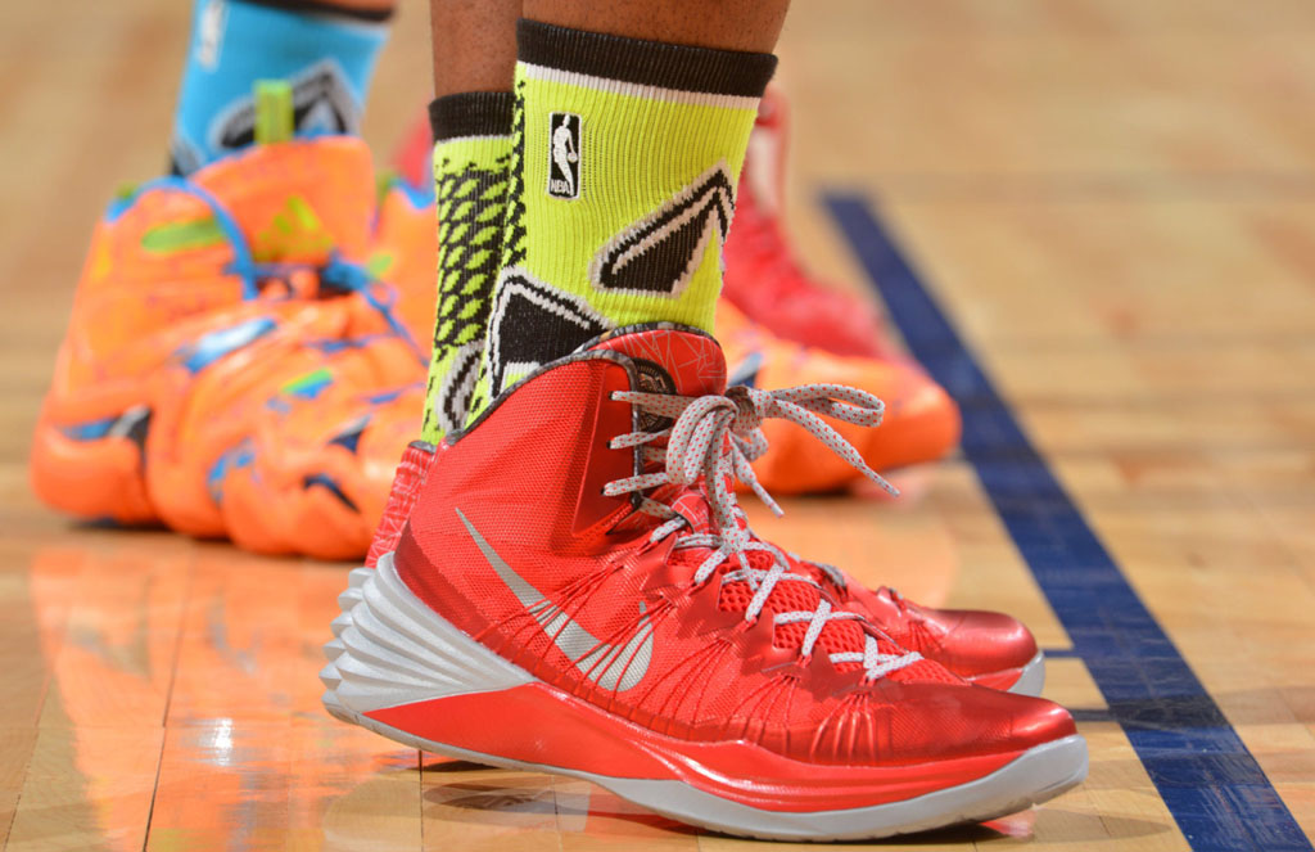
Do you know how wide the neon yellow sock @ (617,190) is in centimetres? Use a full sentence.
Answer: Width-wise, the neon yellow sock @ (617,190) comes in at 9.2 cm.
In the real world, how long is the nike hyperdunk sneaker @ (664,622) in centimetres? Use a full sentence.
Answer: In the real world, the longest dimension of the nike hyperdunk sneaker @ (664,622) is about 28.4 cm.
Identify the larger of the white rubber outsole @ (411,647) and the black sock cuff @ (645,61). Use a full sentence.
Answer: By real-world size, the winner out of the white rubber outsole @ (411,647) and the black sock cuff @ (645,61) is the white rubber outsole.
